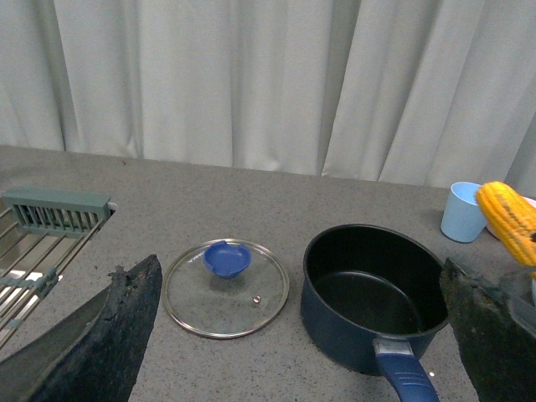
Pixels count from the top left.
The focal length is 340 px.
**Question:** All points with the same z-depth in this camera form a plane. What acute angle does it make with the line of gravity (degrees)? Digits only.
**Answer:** 33

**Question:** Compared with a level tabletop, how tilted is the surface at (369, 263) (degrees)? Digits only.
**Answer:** 88

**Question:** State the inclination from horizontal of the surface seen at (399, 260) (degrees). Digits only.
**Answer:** 88

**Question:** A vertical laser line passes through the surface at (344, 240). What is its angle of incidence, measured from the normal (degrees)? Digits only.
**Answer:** 88

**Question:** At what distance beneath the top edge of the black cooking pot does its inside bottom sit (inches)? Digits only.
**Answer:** 3.1

